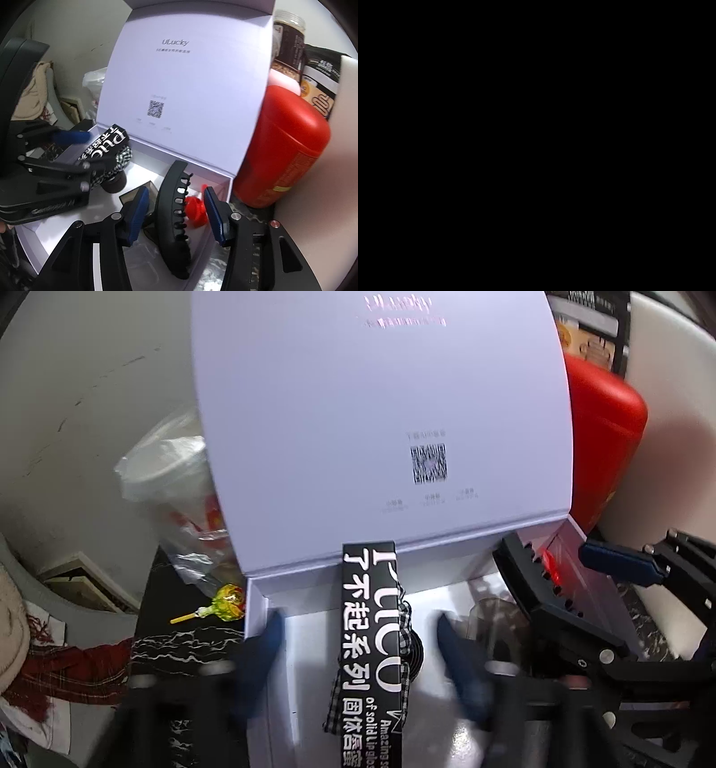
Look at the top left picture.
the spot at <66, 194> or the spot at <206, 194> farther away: spot at <206, 194>
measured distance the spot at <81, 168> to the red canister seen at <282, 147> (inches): 7.0
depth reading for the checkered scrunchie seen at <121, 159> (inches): 6.7
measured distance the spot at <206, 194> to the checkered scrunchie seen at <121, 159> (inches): 4.6
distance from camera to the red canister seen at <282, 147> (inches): 4.0
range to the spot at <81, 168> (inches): 3.6
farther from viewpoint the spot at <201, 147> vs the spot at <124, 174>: spot at <124, 174>
